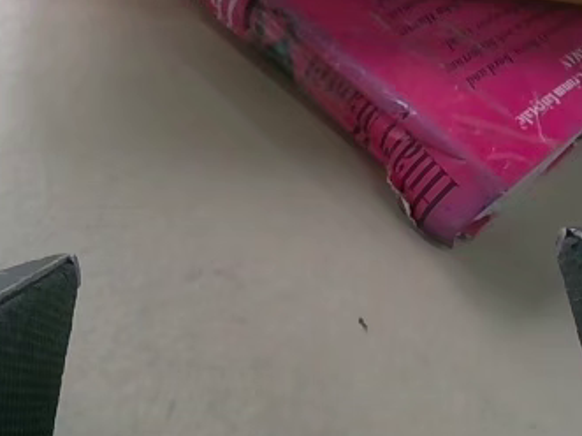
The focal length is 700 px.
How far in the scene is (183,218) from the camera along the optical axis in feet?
0.54

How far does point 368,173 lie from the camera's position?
0.619 ft

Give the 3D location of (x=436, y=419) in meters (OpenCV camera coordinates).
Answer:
(0.031, 0.043, 0.147)

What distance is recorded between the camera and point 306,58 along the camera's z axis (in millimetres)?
189

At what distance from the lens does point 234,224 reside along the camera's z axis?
0.548 feet

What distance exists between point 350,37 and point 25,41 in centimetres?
8.9

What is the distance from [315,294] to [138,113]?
0.07 m

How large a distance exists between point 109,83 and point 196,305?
0.07 m

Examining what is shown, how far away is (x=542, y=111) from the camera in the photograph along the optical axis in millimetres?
187

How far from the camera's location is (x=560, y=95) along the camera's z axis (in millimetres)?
194

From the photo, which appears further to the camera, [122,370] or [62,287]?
[122,370]

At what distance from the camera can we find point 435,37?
0.646 ft

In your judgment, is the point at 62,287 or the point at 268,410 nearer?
the point at 62,287

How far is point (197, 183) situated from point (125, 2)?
0.240ft

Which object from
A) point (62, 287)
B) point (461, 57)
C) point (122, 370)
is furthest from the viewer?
point (461, 57)

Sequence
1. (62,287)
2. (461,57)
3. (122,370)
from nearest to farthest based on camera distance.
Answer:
(62,287) < (122,370) < (461,57)

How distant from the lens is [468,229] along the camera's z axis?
0.17 metres

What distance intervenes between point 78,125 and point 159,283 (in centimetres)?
5.1

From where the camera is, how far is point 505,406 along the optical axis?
6.01 inches

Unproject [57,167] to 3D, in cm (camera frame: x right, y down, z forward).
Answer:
(-5.6, -1.2, 16.3)

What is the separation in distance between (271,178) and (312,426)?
0.07m

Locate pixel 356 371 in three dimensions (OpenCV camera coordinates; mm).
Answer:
(14, 33, 149)

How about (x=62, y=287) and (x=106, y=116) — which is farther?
(x=106, y=116)
